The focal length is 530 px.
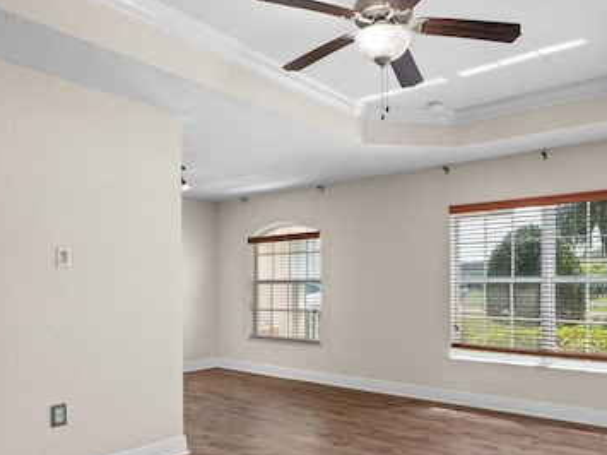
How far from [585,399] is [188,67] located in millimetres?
4116

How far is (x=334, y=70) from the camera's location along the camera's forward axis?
3.95 meters

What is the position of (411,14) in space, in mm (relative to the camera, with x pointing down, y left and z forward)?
(-1011, -524, 2645)

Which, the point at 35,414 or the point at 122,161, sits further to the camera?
the point at 122,161

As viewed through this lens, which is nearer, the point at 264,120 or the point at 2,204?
the point at 2,204

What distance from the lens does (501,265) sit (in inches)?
201

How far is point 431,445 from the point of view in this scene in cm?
385

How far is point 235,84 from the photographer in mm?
3654

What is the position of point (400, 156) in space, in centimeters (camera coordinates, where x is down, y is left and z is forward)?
(-67, -96, 522)

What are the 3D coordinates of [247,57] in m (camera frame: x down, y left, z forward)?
(-1.10, 0.36, 3.66)

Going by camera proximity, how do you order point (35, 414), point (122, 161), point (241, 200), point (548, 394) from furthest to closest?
point (241, 200) → point (548, 394) → point (122, 161) → point (35, 414)

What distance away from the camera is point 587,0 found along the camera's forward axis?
2.91 metres

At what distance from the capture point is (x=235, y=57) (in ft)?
11.8

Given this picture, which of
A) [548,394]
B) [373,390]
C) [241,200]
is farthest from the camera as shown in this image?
[241,200]

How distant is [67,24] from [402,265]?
4.01 m

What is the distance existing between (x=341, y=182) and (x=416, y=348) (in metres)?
2.17

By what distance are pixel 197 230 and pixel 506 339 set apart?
15.0 ft

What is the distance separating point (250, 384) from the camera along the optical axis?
6.44 meters

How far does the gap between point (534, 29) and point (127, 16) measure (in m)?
2.34

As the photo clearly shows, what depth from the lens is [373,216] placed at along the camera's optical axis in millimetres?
6140

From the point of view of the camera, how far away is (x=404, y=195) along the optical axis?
5881 mm

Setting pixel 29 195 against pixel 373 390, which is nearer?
pixel 29 195

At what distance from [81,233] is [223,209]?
15.1ft
